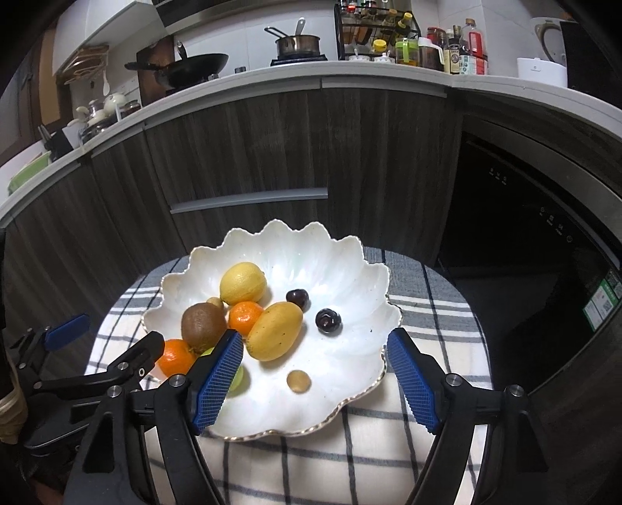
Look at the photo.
The small brown fruit at <298, 381> sits 0.221 m from the camera.
The Euclidean distance from the small brown fruit at <298, 381> to the white scalloped bowl at <295, 234> measures 0.199 m.
The distance from the camera to the white scalloped bowl at <295, 234> is 0.337 m.
Looking at the spot at pixel <482, 110> and the yellow mango at <276, 335>, the one further back is the spot at pixel <482, 110>.
When the spot at pixel <422, 115> and the spot at pixel <493, 140> are compared by camera distance, the farther is the spot at pixel <422, 115>.
